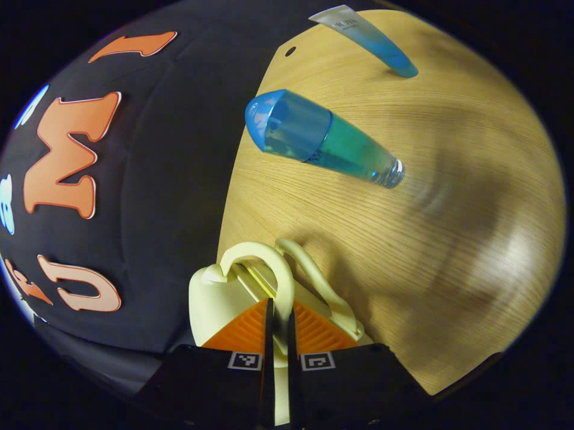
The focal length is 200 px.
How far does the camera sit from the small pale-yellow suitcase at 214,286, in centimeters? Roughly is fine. About 19 centimeters.
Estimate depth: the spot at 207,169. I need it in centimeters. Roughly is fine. It's 53 centimeters away.
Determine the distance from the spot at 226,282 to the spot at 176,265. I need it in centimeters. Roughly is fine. Best guess: 48 centimeters.
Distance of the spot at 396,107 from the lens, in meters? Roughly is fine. Somewhere near 0.16 meters.
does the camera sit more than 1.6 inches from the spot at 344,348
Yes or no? yes
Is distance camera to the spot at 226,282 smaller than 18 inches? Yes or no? yes
